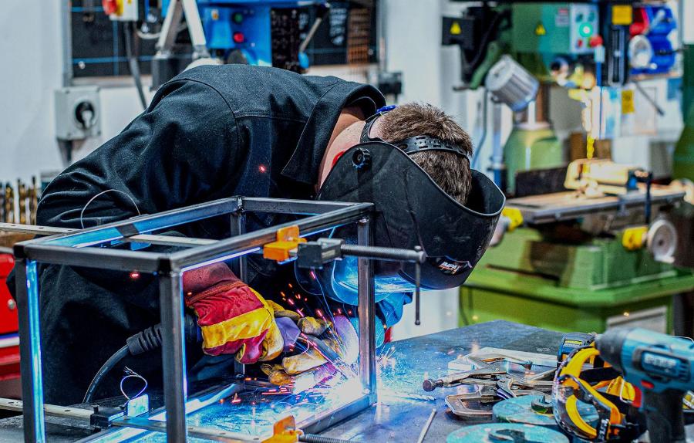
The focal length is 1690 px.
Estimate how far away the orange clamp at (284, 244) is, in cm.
228.2
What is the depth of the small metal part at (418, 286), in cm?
225.9
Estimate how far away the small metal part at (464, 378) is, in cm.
264.1
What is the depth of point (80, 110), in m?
4.395
